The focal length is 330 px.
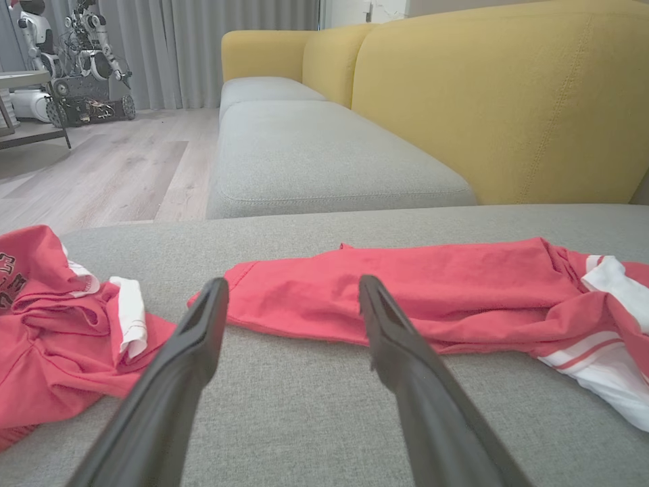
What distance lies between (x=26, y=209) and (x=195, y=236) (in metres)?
1.349

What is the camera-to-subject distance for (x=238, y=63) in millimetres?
2555

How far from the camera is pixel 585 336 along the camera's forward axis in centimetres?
25.3

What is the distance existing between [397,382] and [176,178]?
1734mm

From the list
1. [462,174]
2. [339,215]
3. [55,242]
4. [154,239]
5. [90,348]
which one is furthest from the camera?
[462,174]

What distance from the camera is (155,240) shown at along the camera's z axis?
1.285 feet

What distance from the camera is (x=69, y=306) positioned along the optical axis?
0.211 metres

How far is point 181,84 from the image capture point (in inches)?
127.42

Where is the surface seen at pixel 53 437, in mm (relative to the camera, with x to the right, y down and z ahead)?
(-167, 120, 177)

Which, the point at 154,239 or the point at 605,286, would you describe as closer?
the point at 605,286

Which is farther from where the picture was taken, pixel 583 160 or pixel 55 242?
pixel 583 160

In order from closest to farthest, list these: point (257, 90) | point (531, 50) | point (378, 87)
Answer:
point (531, 50) → point (378, 87) → point (257, 90)

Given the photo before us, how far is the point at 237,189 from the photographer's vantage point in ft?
2.067

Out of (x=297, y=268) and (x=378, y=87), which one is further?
(x=378, y=87)

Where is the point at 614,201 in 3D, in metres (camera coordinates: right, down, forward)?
(0.602, -0.086, 0.728)

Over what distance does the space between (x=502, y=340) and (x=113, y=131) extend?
9.652 ft

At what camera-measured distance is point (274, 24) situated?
126.42 inches

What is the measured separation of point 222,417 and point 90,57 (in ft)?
11.372

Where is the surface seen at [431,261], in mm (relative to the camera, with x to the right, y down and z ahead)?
(100, 17, 322)

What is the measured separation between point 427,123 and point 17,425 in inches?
40.25

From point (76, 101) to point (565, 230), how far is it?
3309 millimetres

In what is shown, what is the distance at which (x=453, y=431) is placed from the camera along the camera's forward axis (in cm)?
5.9

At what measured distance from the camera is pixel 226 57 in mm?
2551
